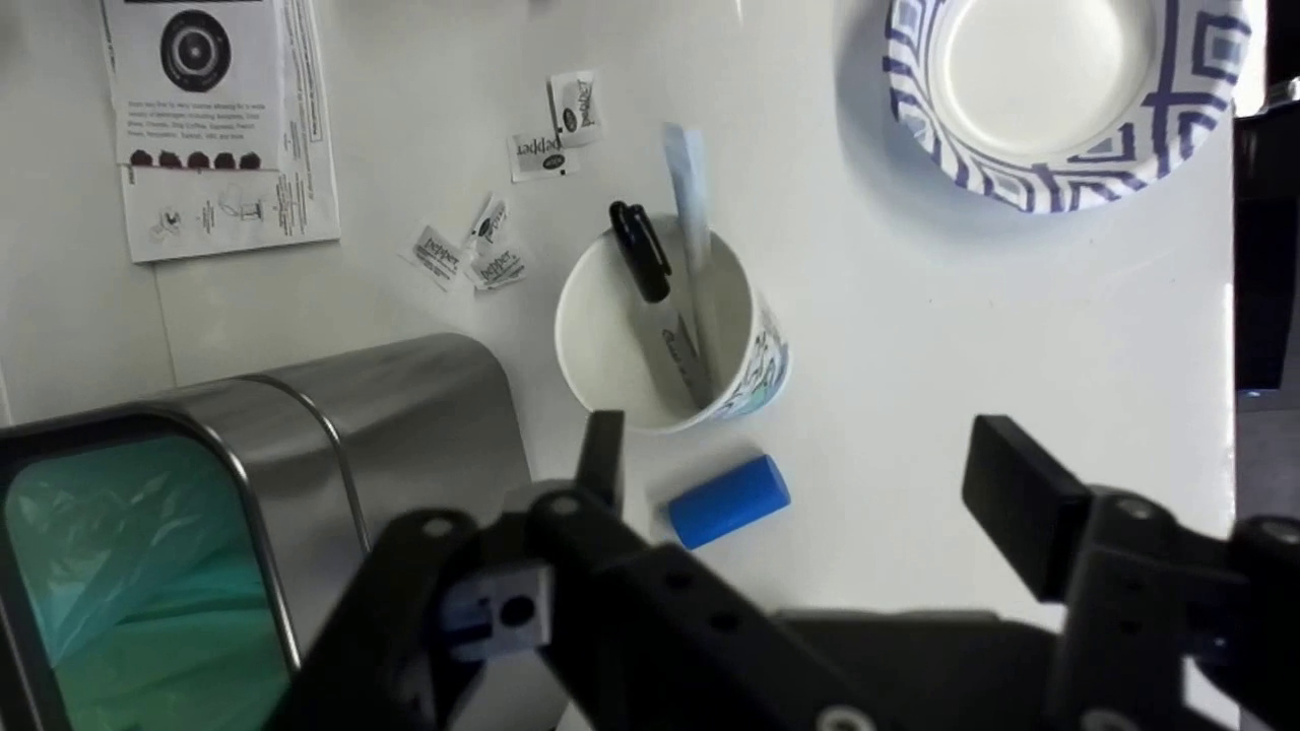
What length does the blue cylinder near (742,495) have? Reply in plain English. The true length of the blue cylinder near (742,495), not its pixel size, is 6.3 centimeters.
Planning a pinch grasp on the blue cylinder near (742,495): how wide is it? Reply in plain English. Measured across, the blue cylinder near (742,495) comes to 2.9 centimeters.
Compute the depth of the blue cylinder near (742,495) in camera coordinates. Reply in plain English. The blue cylinder near (742,495) lies at roughly 39.5 centimeters from the camera.
